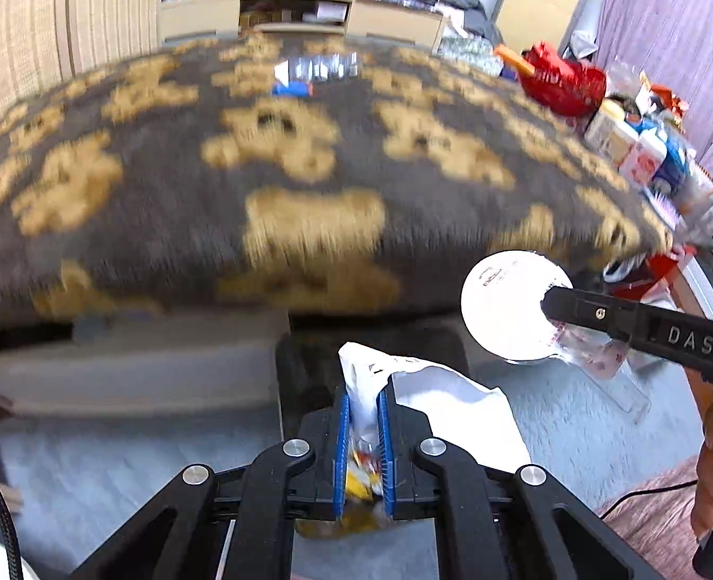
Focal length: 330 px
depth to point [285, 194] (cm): 18.6
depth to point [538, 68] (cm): 48.0
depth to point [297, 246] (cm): 17.7
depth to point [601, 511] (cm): 42.3
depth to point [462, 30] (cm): 133.8
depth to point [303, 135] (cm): 23.0
